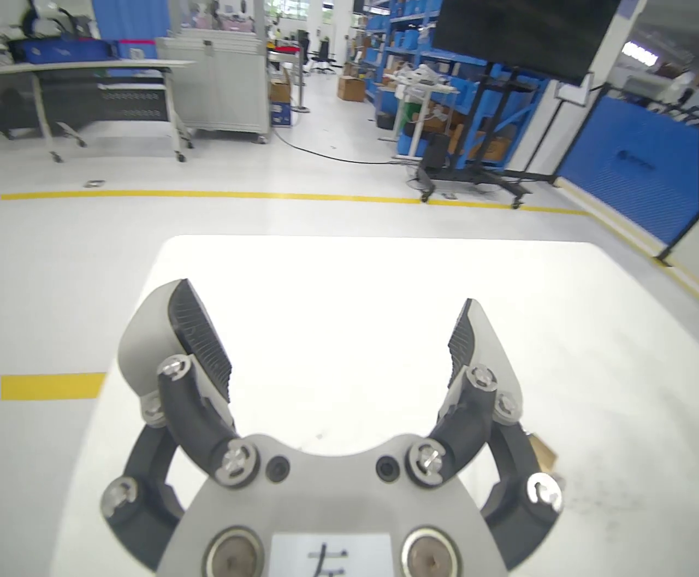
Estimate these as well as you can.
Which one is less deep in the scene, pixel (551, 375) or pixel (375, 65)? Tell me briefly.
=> Closer: pixel (551, 375)
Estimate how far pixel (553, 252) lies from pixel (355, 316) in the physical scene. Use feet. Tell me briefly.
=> Estimated: 1.7ft.
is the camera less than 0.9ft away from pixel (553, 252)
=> no
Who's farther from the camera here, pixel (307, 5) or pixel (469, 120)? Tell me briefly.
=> My answer is pixel (307, 5).
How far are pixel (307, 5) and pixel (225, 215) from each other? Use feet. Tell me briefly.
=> It's about 24.3ft.
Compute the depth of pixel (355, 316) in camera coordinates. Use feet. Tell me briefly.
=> Approximately 1.3ft.
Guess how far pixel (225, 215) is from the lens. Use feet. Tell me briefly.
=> 5.9ft.
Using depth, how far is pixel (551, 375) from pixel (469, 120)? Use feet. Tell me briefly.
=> 8.6ft or so.
